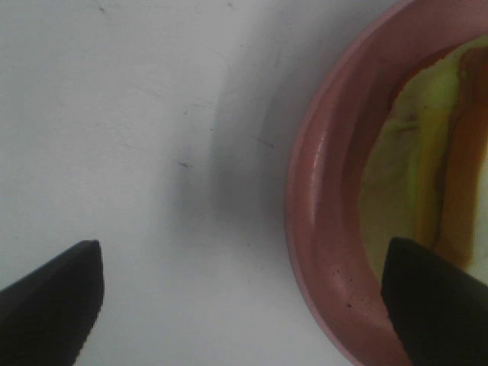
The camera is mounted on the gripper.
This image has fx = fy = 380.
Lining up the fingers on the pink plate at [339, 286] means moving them 49 mm right and 52 mm down.
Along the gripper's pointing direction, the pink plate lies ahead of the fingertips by 56 mm.
